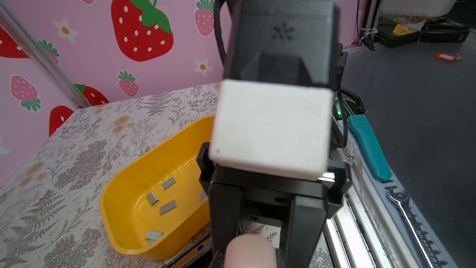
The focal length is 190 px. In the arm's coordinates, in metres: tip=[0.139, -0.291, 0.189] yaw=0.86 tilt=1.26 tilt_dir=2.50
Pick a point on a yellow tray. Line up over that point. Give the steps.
Yellow tray: pixel (130, 215)
Where the gripper would land: (249, 259)
Offset right in the image ~ -0.246 m
Offset up in the image ~ 0.131 m
Image right, in the arm's axes = (cos(yaw), sin(yaw)) = (cos(0.86), sin(0.86)) = (0.652, 0.758)
Image up, in the arm's axes = (-sin(yaw), cos(yaw)) = (-0.758, 0.652)
Move = offset right * image right + offset up * image up = -0.246 * (0.652, 0.758) + 0.131 * (-0.758, 0.652) = (-0.260, -0.101) m
New position = tip + move = (0.139, -0.291) + (-0.260, -0.101) = (-0.121, -0.392) m
Distance to move = sqrt((-0.260)**2 + (-0.101)**2) = 0.279 m
Already lined up (within 0.02 m)? 0.279 >= 0.02, so no
